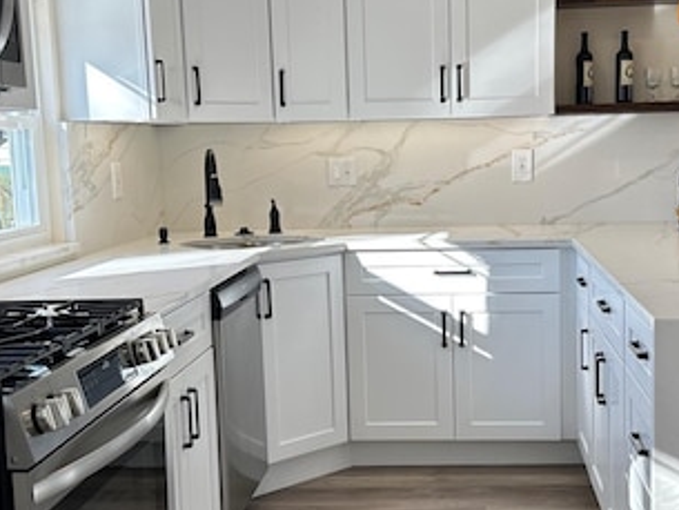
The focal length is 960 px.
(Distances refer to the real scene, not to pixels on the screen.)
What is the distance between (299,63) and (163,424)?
6.74 ft

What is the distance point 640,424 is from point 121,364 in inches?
47.3

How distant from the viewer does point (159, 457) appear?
222 cm

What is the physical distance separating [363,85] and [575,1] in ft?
3.07

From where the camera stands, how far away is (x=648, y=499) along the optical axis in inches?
84.1

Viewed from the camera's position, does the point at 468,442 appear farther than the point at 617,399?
Yes

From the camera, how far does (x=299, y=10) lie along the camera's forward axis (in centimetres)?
390

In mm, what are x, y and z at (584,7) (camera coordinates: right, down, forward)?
(1038, -1045, 4010)

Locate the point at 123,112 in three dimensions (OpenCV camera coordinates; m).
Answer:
(-0.76, -0.50, 3.46)

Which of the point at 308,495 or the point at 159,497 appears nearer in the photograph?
the point at 159,497

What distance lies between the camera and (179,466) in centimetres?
253

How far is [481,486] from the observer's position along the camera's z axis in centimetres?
359

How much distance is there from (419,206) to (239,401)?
1492 mm

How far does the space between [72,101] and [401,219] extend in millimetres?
1507

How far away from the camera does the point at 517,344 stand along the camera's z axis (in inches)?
146

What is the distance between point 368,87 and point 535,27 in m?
0.71

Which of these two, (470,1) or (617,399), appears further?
(470,1)

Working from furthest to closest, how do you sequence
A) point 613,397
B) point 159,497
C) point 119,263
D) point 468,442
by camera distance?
point 468,442 → point 119,263 → point 613,397 → point 159,497

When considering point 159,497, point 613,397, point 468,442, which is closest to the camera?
point 159,497

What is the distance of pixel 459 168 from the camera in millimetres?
4208

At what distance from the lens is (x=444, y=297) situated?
3714mm

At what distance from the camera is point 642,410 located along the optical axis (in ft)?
7.22

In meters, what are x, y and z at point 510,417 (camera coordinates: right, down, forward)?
(0.68, 0.64, 3.74)
